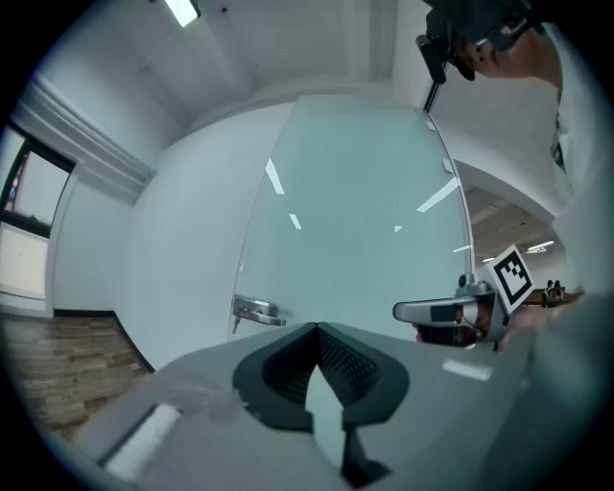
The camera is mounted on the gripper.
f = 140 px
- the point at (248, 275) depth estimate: 50 cm
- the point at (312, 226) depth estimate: 52 cm
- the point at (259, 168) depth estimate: 60 cm
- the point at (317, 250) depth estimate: 50 cm
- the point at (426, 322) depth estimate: 13 cm
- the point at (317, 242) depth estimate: 51 cm
